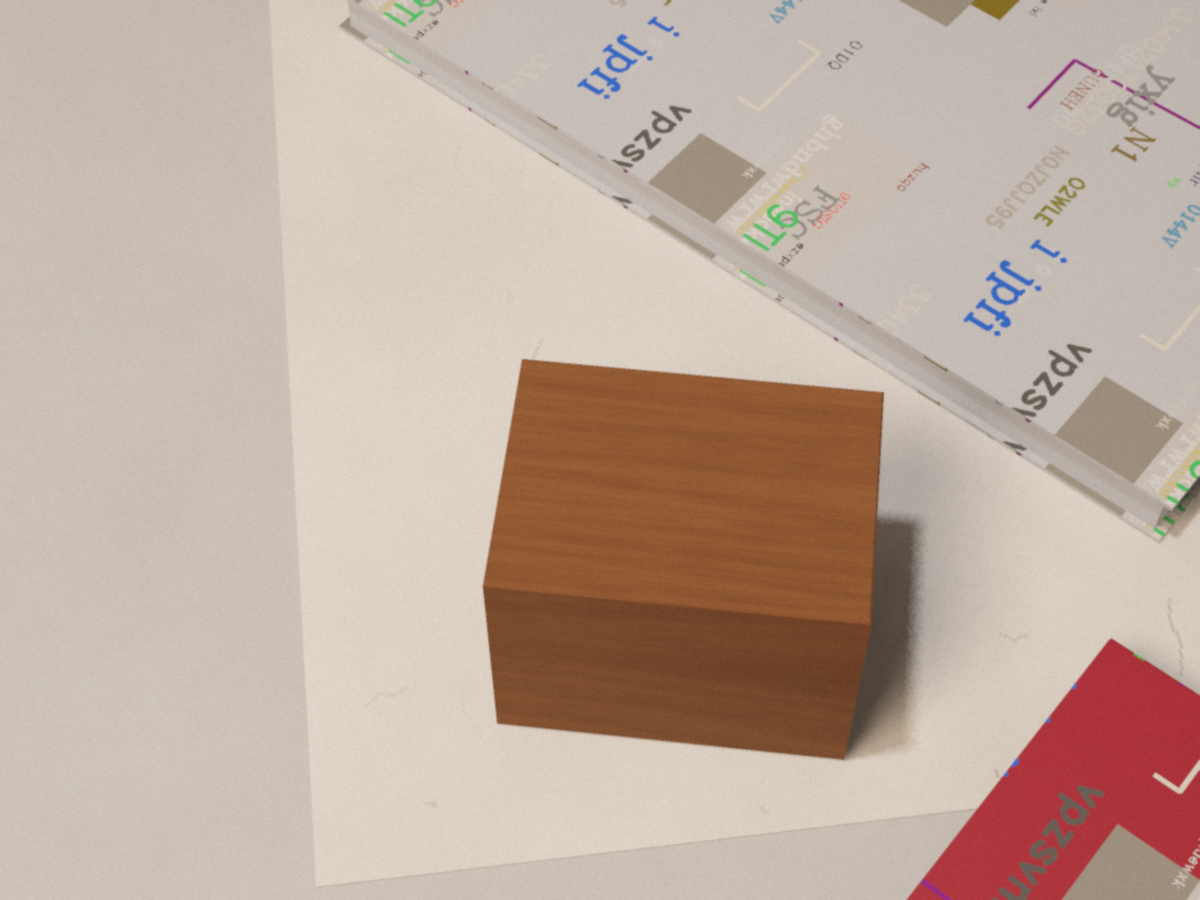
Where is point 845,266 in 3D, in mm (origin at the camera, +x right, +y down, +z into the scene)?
(45, -33, 389)

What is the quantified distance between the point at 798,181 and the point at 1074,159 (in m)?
0.053

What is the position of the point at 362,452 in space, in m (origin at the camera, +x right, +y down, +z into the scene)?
(-0.042, 0.000, 0.381)

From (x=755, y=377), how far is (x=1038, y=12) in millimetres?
101

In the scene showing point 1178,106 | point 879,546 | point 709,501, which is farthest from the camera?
point 1178,106

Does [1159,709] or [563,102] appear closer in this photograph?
[1159,709]

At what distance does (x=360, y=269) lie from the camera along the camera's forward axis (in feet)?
1.325

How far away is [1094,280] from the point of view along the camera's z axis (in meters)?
0.387

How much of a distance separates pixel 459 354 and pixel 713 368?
47 mm

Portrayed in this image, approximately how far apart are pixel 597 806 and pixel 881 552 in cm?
6.8

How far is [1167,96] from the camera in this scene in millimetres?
411

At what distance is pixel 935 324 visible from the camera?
15.01 inches

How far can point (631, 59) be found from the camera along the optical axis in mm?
418

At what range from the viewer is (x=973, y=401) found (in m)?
0.380

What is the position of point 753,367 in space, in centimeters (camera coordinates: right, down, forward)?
(2.8, -1.5, 39.0)

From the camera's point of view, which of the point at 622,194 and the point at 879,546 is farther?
the point at 622,194

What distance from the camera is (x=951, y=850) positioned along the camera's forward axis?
323mm

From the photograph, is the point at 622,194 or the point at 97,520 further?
the point at 622,194

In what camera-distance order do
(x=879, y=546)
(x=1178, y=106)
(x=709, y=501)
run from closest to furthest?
(x=709, y=501) < (x=879, y=546) < (x=1178, y=106)

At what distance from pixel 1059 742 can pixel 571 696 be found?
0.077 m

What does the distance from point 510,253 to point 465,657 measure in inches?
3.42

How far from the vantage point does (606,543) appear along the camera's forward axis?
317 millimetres

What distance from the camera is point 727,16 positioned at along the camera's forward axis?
42.4 cm
